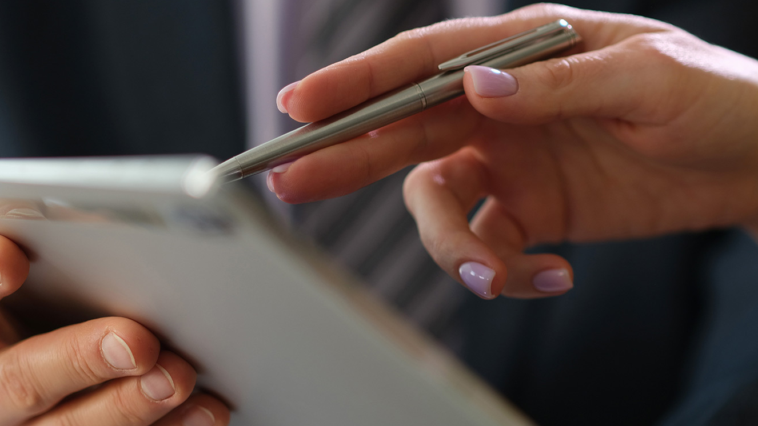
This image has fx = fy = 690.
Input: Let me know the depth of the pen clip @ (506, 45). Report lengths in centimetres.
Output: 23.3
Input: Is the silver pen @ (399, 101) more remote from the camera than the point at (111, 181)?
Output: Yep
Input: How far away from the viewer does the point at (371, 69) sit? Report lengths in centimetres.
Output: 23.4
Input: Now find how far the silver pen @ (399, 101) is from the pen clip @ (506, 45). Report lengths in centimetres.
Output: 4.2
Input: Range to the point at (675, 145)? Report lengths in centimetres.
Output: 25.8
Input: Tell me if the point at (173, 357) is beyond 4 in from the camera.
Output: Yep
